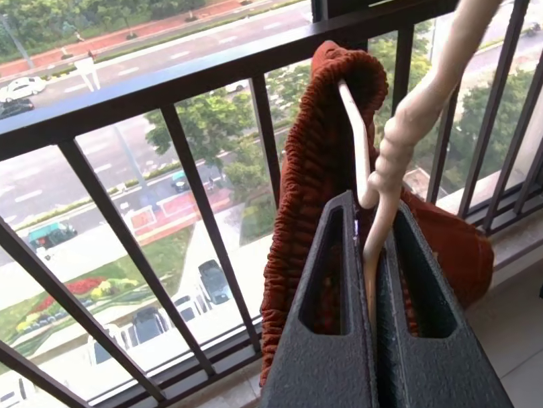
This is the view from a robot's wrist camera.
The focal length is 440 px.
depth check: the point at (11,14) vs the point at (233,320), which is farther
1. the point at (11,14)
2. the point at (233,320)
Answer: 2
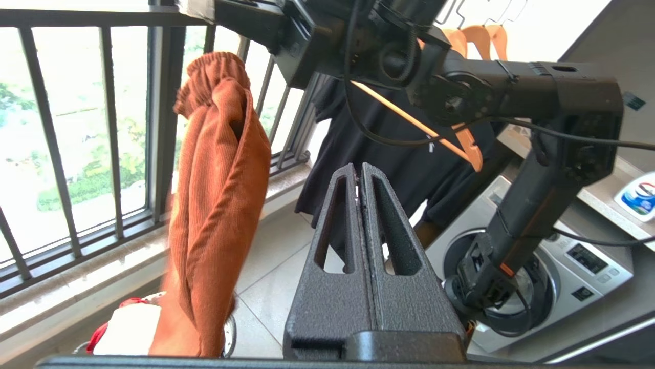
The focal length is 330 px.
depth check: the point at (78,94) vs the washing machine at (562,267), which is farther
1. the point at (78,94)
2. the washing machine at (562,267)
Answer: 2
